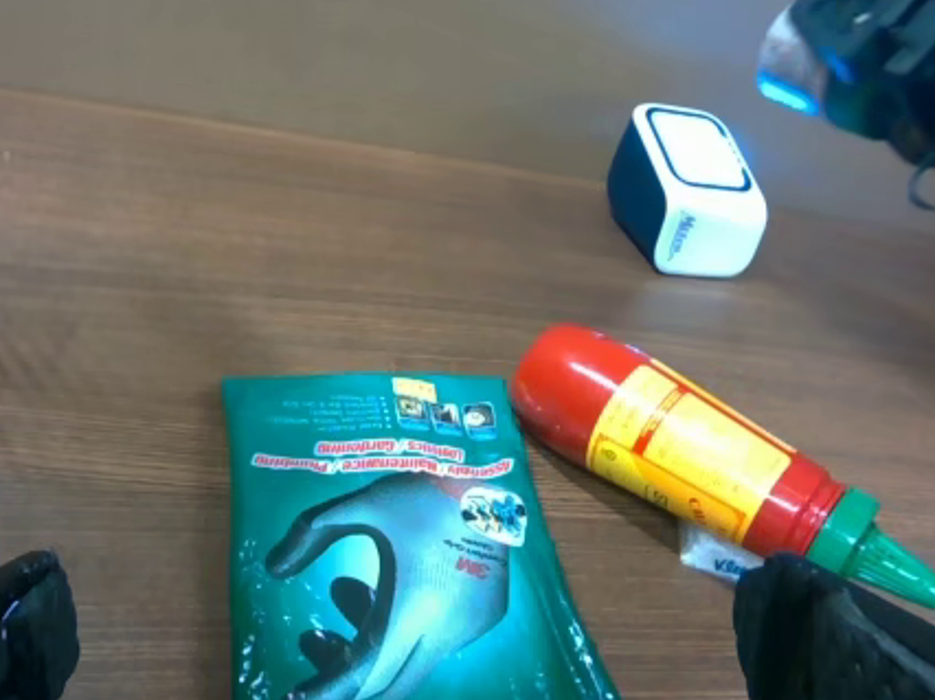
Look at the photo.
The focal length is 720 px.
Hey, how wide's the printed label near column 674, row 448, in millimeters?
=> 51 mm.
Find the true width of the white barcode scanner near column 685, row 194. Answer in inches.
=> 4.6 in.
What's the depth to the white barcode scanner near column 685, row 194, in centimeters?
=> 50.6 cm.
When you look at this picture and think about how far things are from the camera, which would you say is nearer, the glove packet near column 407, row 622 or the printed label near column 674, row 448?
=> The glove packet.
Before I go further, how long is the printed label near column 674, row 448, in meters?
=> 0.072 m.
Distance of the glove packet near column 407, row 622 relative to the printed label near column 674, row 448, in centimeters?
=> 13.3 cm.
